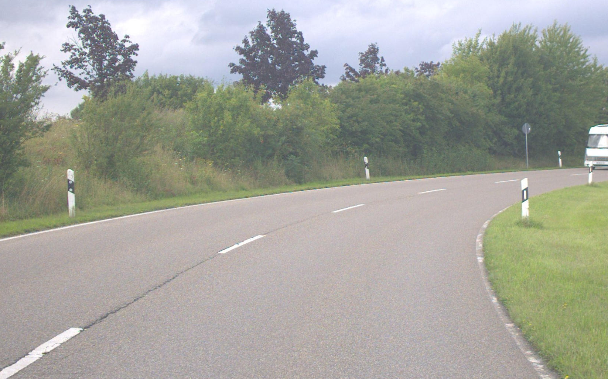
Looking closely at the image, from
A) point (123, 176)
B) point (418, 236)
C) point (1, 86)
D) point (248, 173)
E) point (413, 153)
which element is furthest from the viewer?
point (413, 153)

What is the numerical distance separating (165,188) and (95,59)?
1584 cm

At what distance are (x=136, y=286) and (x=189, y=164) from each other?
28448 mm

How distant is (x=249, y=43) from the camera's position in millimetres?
69660

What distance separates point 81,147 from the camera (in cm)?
3824

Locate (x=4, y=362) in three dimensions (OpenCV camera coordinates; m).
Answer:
(-2.12, 1.22, 8.99)

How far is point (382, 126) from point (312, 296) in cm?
4629

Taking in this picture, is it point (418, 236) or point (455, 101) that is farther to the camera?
point (455, 101)

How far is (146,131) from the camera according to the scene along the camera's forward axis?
36.5 m

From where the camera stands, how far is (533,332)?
34.7 ft

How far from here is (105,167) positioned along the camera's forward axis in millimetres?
36298

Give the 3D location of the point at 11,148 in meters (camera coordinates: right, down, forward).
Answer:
(-6.58, -0.93, 28.59)

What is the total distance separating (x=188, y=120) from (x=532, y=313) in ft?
118

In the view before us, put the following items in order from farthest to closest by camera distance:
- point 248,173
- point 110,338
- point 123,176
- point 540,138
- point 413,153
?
1. point 540,138
2. point 413,153
3. point 248,173
4. point 123,176
5. point 110,338

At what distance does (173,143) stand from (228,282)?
2904 cm

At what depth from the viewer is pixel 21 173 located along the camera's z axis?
98.6 ft

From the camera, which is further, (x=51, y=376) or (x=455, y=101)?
(x=455, y=101)

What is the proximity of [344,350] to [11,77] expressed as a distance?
21.7m

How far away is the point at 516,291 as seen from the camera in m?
13.3

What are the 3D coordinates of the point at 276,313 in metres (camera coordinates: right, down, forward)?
(-0.26, 1.16, 11.91)

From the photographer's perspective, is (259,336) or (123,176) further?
(123,176)

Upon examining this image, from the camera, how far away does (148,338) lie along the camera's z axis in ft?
34.0

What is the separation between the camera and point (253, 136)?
4624 centimetres
